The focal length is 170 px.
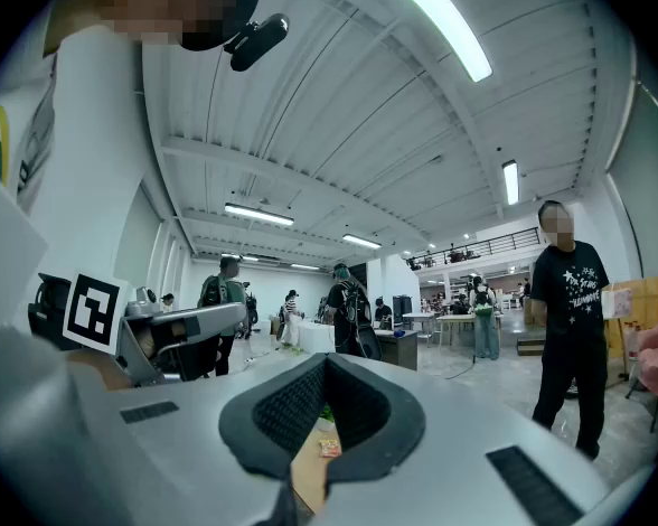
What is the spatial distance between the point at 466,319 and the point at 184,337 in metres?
4.057

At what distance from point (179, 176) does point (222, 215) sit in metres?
1.296

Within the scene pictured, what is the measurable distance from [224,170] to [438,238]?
15.562ft

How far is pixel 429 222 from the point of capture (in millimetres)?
3499

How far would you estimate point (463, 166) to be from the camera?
181.2cm

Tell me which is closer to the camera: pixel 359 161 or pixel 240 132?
pixel 240 132

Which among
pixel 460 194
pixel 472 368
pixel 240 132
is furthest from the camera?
pixel 460 194

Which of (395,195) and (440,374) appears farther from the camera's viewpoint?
(395,195)

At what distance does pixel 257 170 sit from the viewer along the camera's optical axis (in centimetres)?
184.1

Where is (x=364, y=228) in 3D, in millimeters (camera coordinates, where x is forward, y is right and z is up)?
(3931, 838, 813)

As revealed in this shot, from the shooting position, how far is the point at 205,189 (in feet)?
7.571

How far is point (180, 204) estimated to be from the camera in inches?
100.42

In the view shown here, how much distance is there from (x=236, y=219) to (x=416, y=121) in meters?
3.551

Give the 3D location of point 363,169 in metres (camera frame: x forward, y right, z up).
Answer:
(2.119, 0.464, 1.274)

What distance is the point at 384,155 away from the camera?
72.90 inches

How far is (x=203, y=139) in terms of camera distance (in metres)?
1.435

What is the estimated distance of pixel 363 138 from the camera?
1.637m
